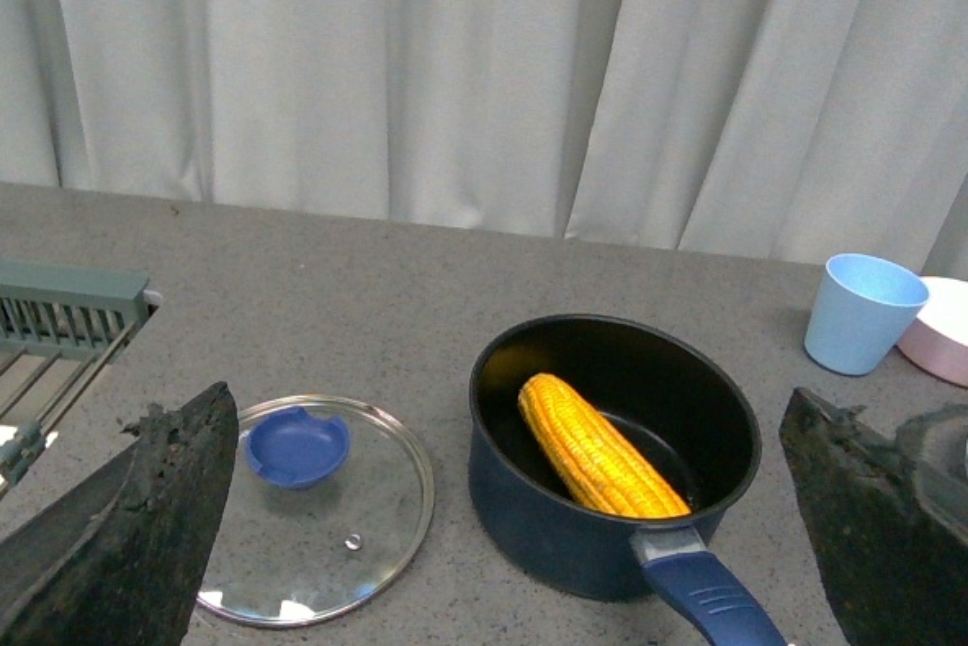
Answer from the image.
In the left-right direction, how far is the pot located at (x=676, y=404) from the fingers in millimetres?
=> right 149 millimetres
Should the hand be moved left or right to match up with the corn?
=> right
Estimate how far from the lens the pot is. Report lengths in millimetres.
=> 446 millimetres
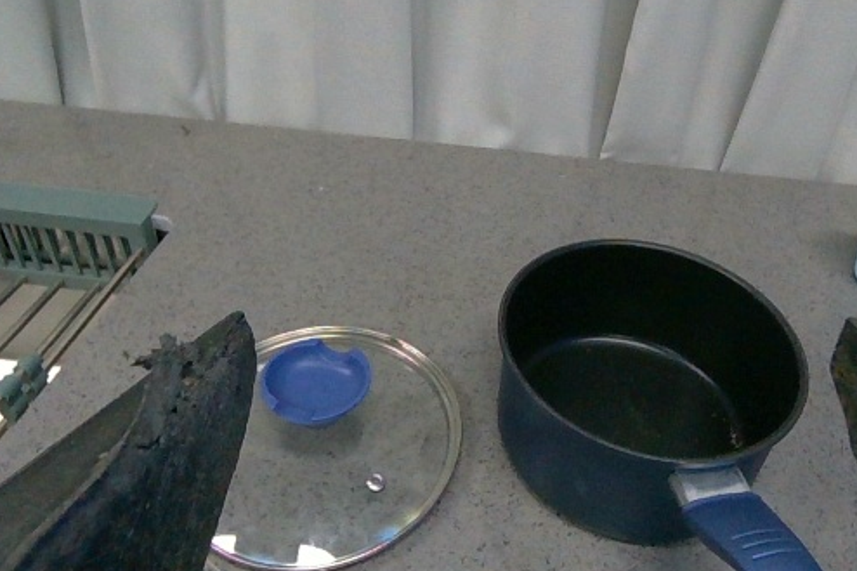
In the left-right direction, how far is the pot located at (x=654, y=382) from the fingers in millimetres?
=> right 109 millimetres
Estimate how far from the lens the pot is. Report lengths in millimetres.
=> 456 millimetres
